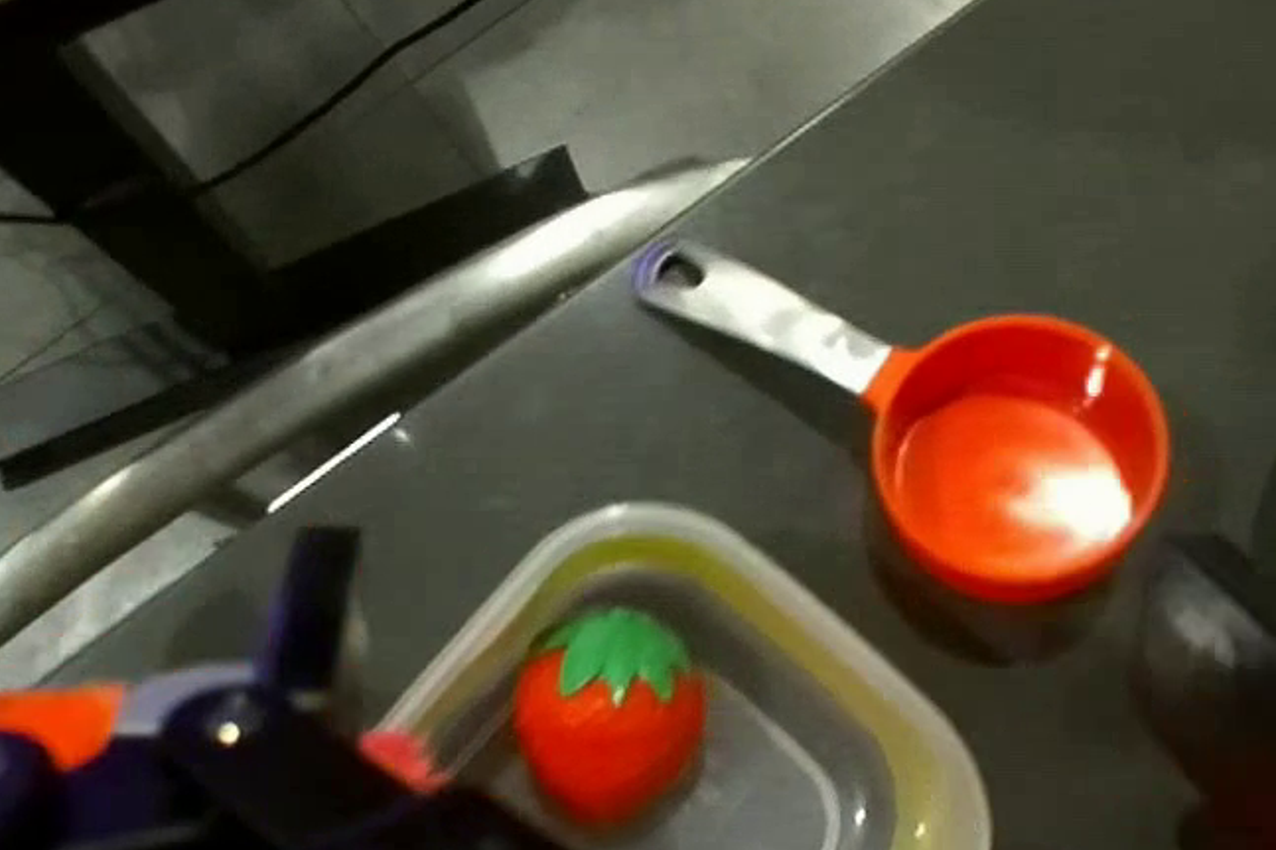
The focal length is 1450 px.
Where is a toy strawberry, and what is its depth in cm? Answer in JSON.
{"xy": [606, 720], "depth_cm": 31.4}
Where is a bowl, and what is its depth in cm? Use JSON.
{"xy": [947, 766], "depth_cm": 28.5}
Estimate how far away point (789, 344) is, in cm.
35.3
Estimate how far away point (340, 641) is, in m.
0.130
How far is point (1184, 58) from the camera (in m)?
0.378
